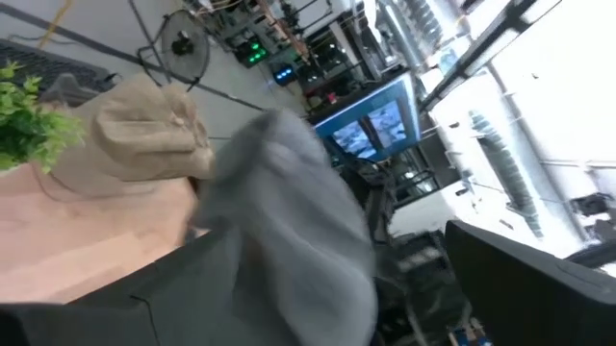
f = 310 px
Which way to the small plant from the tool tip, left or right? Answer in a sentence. To reach the small plant, the hand has to go left.
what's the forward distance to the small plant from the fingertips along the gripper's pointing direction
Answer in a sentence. The remaining forward travel before the fingers are even with the small plant is 23.0 centimetres.
